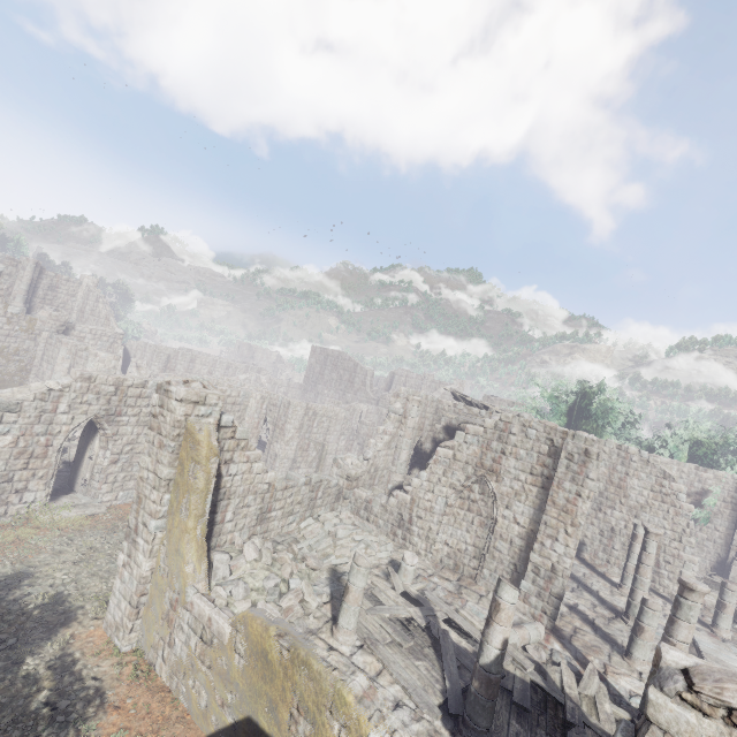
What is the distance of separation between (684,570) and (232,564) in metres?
22.3

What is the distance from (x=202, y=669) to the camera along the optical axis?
339 inches

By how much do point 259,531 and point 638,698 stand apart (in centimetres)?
1275

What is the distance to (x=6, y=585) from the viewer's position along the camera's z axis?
37.5ft

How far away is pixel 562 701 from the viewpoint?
9297mm

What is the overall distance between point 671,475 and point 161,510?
24.2 m

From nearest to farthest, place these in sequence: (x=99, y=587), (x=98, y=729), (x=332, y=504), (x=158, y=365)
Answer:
(x=98, y=729) → (x=99, y=587) → (x=332, y=504) → (x=158, y=365)

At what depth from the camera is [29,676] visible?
8742mm

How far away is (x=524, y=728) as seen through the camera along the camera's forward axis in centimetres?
830

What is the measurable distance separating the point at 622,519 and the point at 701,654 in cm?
776

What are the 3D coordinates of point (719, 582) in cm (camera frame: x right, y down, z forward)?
(2053, 1251, 2158)

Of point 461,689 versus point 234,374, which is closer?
point 461,689

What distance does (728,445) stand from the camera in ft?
93.0

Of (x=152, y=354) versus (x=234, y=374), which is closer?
(x=152, y=354)

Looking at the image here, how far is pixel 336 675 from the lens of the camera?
6.91 meters

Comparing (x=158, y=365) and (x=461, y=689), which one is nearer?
(x=461, y=689)

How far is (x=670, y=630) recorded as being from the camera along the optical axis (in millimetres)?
9258

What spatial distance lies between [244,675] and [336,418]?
2326cm

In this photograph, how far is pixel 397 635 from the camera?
34.1 feet

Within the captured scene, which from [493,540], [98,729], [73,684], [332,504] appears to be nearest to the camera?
[98,729]

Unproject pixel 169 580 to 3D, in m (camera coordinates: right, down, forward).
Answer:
(-5.28, 5.64, 9.79)

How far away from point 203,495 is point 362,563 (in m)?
4.69

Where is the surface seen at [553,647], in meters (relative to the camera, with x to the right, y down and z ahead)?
(6.00, 9.06, 11.95)
